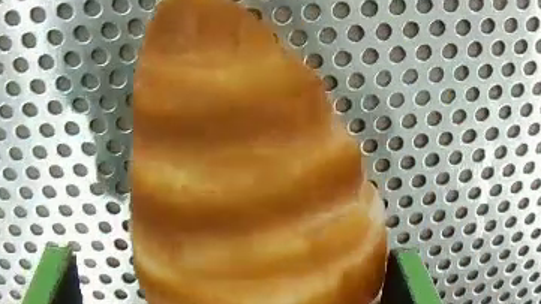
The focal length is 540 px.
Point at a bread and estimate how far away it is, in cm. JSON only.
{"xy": [261, 231], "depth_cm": 11.8}
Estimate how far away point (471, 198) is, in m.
0.17
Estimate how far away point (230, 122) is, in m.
0.12
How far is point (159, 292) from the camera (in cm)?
12.9
